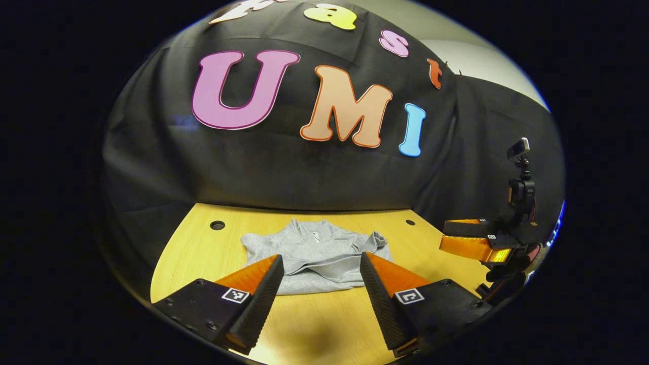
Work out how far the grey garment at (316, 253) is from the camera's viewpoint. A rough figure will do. ~42 cm
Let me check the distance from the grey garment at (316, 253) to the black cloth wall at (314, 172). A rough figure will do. ~30 cm
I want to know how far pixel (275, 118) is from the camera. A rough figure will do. ~42 cm
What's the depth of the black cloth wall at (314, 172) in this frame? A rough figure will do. ~55 cm
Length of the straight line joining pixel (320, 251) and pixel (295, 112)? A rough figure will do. ~47 cm
